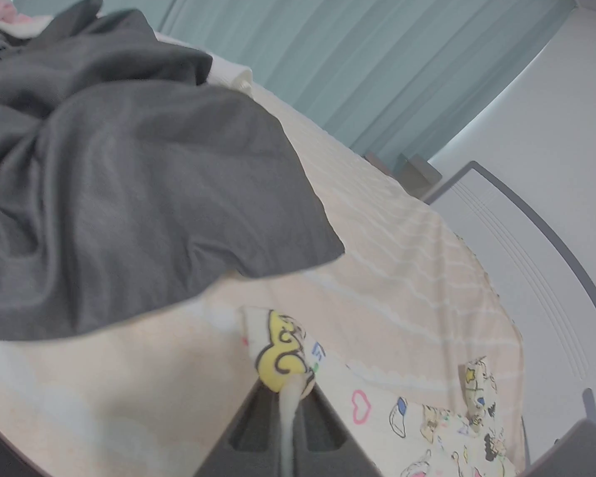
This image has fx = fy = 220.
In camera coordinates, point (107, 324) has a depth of 6.9 cm.
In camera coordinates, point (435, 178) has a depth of 117.5 cm.
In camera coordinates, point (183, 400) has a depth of 7.4 cm.
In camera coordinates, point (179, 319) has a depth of 9.8 cm.
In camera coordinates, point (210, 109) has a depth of 12.6 cm.
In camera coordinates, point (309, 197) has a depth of 23.3 cm.
